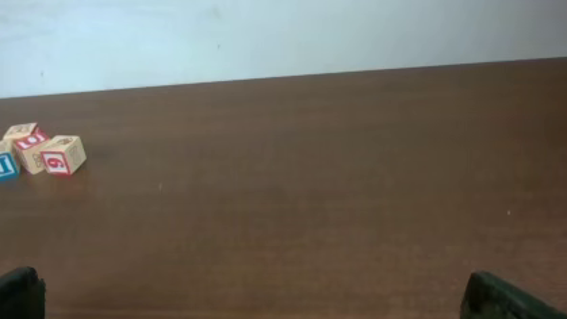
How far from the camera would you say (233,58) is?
0.604 meters

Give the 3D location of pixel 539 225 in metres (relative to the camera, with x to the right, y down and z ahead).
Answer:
(0.193, 0.049, 0.350)

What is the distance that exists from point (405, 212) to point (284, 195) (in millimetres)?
102

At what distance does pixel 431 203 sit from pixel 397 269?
81mm

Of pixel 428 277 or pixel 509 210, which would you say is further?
pixel 509 210

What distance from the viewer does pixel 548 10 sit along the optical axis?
579mm

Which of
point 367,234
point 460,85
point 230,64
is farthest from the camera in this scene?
point 230,64

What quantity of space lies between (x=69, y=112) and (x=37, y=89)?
107mm

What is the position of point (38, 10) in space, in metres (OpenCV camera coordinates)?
(-0.333, -0.203, 0.559)

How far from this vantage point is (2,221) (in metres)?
0.386

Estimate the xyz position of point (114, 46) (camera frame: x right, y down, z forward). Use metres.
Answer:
(-0.237, -0.159, 0.591)

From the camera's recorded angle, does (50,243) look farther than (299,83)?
No

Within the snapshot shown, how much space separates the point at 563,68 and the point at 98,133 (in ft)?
1.950

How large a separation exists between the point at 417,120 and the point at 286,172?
169 millimetres

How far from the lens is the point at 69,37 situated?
0.580m

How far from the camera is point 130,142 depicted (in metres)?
0.490

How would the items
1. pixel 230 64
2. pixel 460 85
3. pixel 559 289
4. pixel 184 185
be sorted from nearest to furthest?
pixel 559 289
pixel 184 185
pixel 460 85
pixel 230 64

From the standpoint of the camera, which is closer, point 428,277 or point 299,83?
point 428,277

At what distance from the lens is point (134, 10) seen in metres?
0.563

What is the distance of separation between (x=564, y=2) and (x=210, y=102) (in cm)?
47.2

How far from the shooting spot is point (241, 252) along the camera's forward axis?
34.2 centimetres

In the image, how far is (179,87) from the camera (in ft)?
2.022

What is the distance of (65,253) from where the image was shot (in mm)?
348
